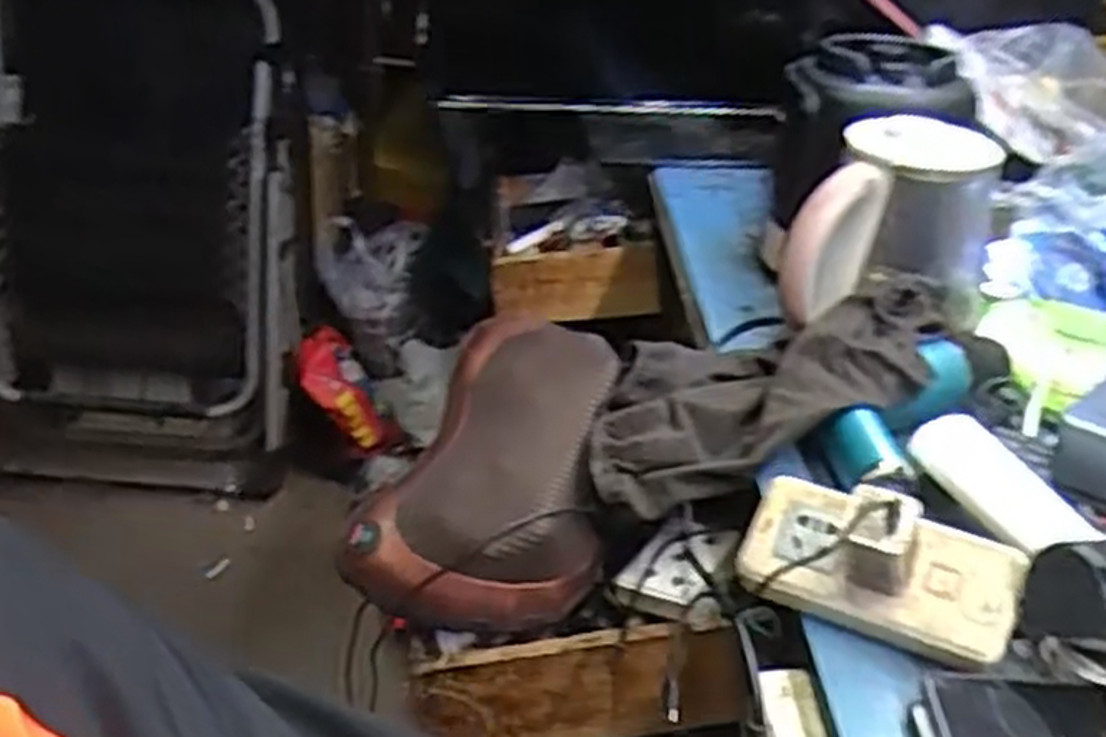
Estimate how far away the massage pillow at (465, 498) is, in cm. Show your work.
Edges: (499, 316), (497, 634)
True size ≈ 25.3 cm
Size in the image = sqrt((499 - 497)^2 + (634 - 316)^2) = 318 px
Focal length ≈ 1090 px
Distance from the camera = focal length * true size / size in the image = 1090 * 25.3 / 318 = 86.7 cm
